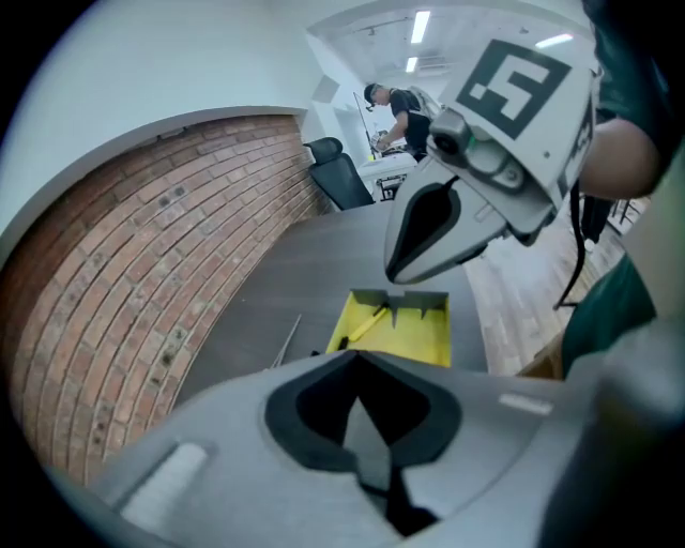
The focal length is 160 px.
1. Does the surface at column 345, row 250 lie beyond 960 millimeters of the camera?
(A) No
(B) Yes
(A)
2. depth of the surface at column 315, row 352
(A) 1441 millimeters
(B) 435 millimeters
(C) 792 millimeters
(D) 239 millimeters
(D)
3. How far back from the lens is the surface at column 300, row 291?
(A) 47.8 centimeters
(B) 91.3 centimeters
(A)
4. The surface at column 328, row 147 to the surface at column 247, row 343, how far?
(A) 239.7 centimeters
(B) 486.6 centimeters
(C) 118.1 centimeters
(C)
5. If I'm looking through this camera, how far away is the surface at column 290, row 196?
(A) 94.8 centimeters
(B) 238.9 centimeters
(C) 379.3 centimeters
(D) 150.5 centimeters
(A)
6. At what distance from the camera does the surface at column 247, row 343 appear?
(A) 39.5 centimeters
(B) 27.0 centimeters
(A)
